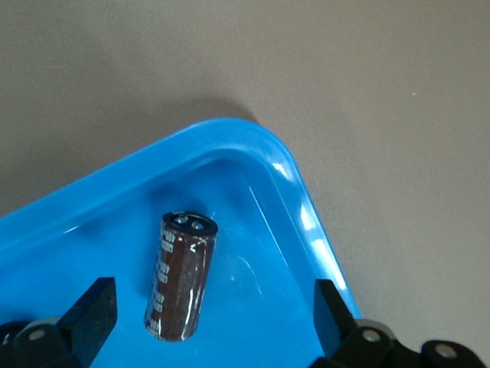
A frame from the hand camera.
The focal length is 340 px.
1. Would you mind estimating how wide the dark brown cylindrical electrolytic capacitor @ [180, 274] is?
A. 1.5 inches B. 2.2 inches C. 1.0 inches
C
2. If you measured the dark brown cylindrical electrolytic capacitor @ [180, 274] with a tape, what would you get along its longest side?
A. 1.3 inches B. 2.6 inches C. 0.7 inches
B
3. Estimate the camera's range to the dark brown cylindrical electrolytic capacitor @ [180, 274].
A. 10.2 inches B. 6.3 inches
B
